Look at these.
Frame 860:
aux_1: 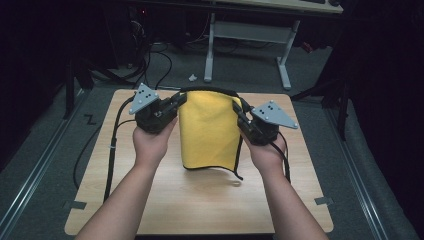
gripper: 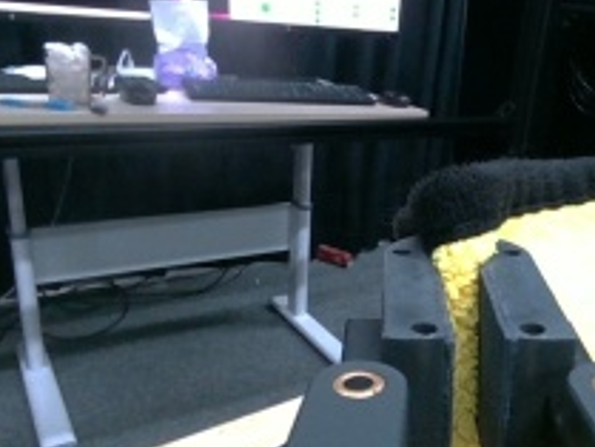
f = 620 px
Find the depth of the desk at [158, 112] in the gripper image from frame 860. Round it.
1.2 meters

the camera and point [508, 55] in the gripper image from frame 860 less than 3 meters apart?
Yes

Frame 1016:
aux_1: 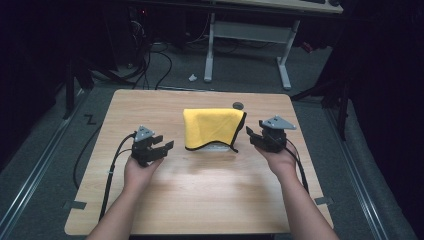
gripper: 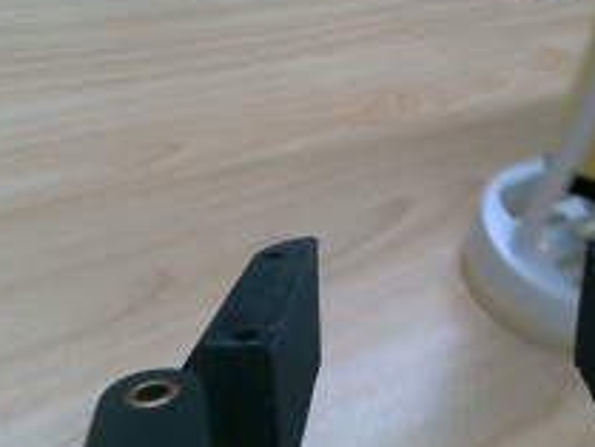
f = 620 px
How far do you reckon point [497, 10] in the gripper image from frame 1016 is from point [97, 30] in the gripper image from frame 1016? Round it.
0.2 meters

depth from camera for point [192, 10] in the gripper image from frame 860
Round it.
1.5 meters

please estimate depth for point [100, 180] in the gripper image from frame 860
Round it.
1.9 meters

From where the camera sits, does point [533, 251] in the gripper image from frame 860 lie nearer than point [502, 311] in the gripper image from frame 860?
No

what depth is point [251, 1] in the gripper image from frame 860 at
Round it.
1.6 meters

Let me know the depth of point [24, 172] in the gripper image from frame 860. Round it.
1.8 meters

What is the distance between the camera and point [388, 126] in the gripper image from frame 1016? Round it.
0.3 meters

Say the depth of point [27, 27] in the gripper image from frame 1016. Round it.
0.3 meters

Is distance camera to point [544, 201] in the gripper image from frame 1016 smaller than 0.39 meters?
Yes

